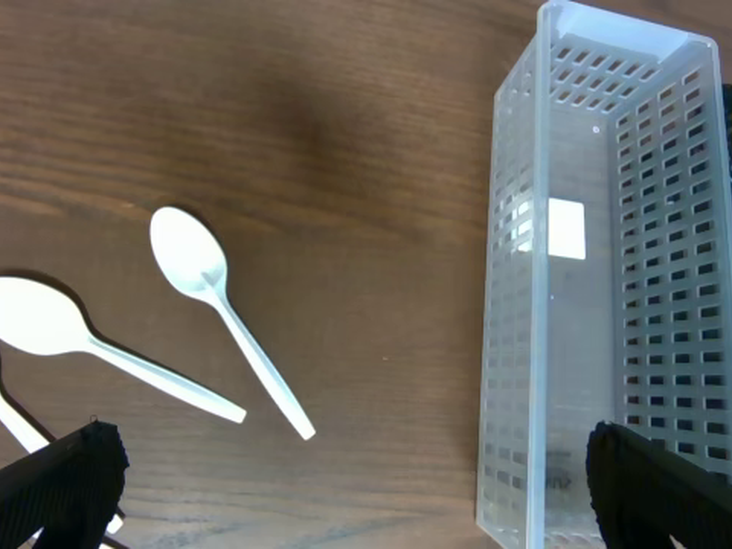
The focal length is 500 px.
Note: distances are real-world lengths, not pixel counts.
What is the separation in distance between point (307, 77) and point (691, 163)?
27.0cm

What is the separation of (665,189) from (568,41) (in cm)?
12.2

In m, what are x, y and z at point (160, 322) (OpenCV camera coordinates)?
(-0.128, 0.030, 0.303)

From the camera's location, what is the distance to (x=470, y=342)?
0.348m

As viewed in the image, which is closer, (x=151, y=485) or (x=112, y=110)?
(x=151, y=485)

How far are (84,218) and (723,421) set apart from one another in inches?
15.64

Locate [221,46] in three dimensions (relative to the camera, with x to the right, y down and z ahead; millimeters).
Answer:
(-104, -164, 352)

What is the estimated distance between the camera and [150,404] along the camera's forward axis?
292 millimetres

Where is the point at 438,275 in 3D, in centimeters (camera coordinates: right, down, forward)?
(5.1, 0.1, 35.3)

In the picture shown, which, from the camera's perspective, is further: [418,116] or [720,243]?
[418,116]

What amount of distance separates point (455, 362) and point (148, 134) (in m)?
0.258

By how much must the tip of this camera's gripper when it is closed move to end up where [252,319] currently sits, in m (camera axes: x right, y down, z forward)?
(-0.069, -0.005, 0.222)

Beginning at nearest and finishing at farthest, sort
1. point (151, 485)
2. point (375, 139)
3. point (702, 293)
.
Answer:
point (151, 485) → point (702, 293) → point (375, 139)

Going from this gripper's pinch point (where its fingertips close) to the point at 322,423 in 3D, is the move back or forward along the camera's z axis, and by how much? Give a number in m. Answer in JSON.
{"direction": "forward", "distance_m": 0.218}

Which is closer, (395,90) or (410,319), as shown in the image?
(410,319)

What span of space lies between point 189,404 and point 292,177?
0.163 meters

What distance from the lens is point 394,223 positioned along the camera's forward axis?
1.161ft

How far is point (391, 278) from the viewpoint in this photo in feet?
1.130

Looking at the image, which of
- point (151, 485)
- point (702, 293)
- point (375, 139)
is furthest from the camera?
point (375, 139)

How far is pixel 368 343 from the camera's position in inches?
13.02

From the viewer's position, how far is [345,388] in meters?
0.321

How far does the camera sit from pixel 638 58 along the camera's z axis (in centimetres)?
35.1

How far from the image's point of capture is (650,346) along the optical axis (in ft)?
1.120

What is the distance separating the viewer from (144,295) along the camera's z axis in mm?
304

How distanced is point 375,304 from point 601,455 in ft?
0.819

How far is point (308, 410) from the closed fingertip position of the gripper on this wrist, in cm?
22.6

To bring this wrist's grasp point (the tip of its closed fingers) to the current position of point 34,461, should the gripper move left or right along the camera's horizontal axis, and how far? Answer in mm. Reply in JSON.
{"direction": "left", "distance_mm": 46}
